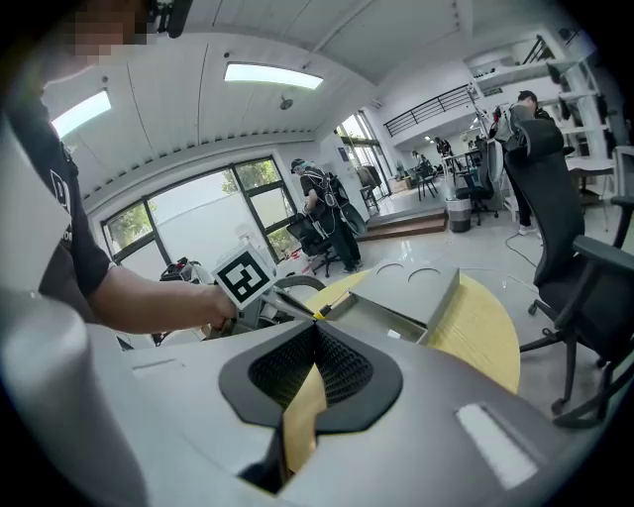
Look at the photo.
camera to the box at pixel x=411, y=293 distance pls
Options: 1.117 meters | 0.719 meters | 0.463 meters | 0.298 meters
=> 0.298 meters
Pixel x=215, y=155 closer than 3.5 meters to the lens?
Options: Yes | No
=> Yes
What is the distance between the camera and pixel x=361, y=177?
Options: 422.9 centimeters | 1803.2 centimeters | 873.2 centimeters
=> 422.9 centimeters
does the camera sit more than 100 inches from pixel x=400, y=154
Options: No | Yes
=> Yes
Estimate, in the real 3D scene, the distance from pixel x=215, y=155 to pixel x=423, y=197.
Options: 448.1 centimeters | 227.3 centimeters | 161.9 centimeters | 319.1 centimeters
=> 448.1 centimeters
